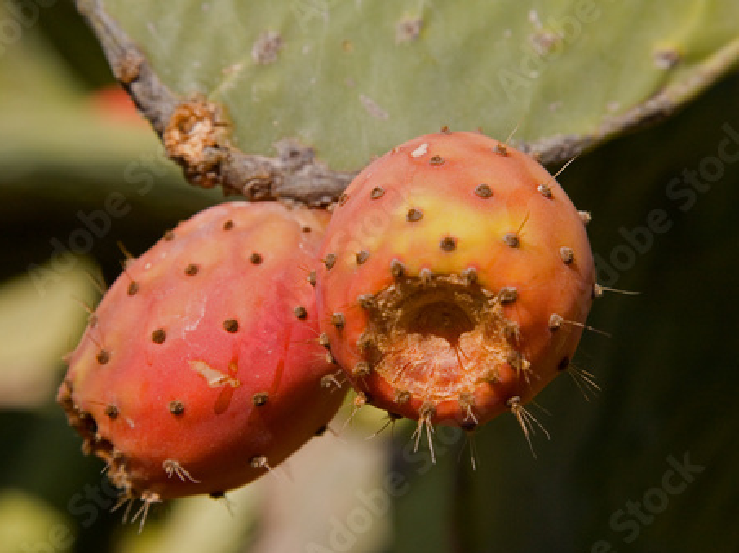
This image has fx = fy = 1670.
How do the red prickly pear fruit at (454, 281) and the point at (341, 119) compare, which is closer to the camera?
the red prickly pear fruit at (454, 281)
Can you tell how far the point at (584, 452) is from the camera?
45.6 cm
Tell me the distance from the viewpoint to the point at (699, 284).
44.5 cm
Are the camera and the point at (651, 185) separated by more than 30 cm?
yes
